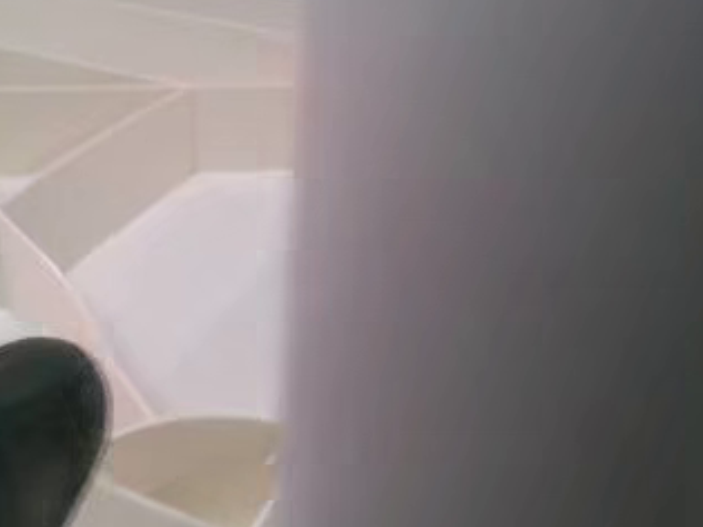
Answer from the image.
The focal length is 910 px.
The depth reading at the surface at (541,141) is 1.8 inches.
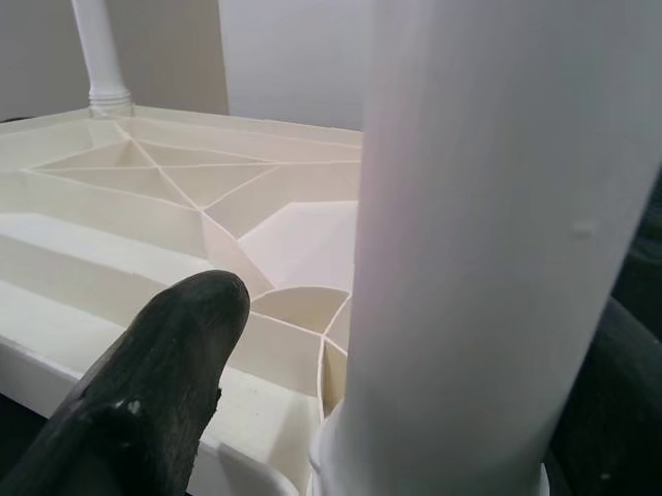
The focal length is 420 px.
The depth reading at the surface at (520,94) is 1.9 inches.
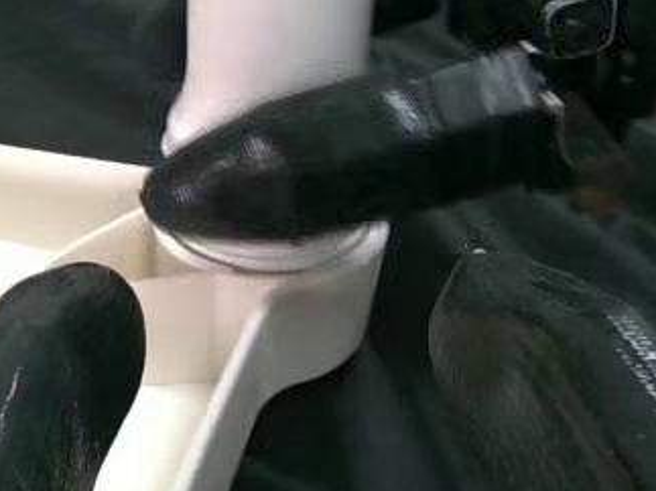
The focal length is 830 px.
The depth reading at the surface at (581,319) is 3.0 inches.
